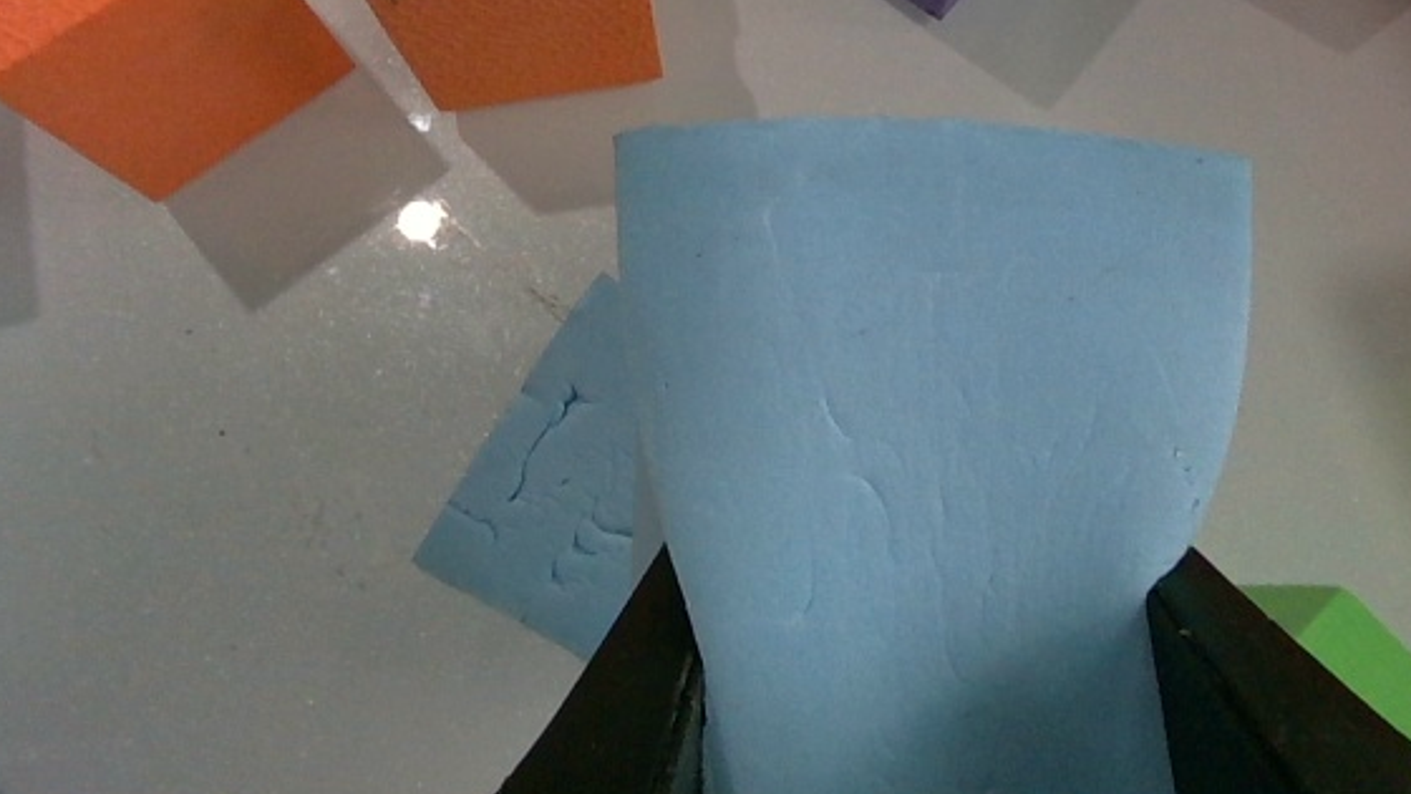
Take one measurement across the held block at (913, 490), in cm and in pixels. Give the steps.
True size ≈ 4.6 cm
Edges: (653, 490), (1213, 490)
Size in pixels = 1213 - 653 = 560 px
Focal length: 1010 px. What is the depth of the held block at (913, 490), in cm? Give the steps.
Distance from the camera = focal length * true size / size in pixels = 1010 * 4.6 / 560 = 8.3 cm
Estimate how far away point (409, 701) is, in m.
0.22
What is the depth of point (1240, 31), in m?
0.28
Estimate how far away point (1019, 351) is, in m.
0.08
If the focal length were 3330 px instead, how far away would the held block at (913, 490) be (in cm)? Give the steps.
Distance from the camera = focal length * true size / size in pixels = 3330 * 4.6 / 560 = 27.4 cm
